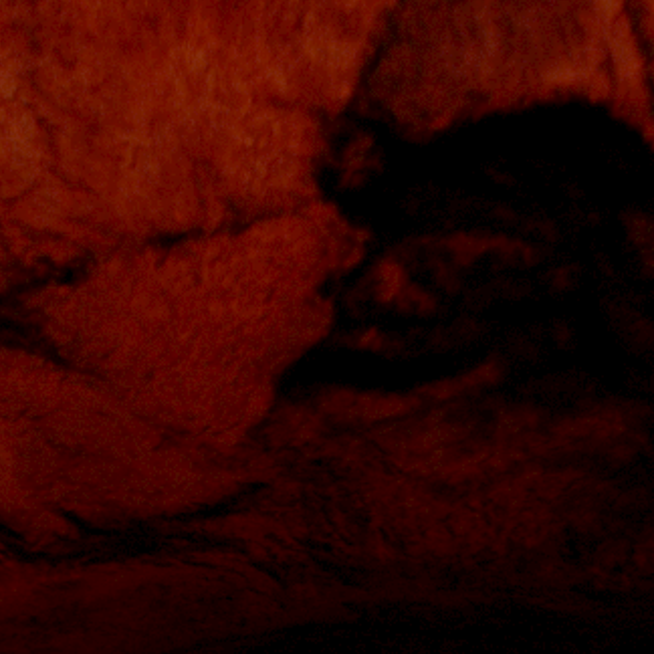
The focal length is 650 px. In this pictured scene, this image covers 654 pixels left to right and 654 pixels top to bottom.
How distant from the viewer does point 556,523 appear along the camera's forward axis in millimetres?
3925

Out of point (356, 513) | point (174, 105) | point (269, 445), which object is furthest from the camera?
point (356, 513)

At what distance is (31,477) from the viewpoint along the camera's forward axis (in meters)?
3.04

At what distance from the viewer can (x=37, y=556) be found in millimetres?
3270

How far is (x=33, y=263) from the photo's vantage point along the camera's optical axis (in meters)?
2.62

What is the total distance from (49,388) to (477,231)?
6.79 feet

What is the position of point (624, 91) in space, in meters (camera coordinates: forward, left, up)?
(3.23, -1.19, 0.92)

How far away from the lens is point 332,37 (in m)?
2.74

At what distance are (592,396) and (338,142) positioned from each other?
1837mm

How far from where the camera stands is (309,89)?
277 cm

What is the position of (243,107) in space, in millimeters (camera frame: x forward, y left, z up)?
(2691, 352, 819)

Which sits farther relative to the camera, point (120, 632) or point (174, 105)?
point (120, 632)

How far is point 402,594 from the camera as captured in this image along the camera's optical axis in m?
4.55

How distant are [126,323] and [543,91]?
6.54 ft

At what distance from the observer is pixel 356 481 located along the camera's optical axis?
3664 millimetres

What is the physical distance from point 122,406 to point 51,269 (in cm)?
71

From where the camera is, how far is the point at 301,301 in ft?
10.0

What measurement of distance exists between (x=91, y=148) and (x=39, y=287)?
61 cm

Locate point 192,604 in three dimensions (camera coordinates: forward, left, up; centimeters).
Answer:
(423, 94, -197)

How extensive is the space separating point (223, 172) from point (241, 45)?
1.44 ft

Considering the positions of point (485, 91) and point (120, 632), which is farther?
point (120, 632)

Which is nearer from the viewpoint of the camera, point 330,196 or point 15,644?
point 330,196

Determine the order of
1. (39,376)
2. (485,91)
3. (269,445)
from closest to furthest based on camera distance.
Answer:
1. (39,376)
2. (485,91)
3. (269,445)
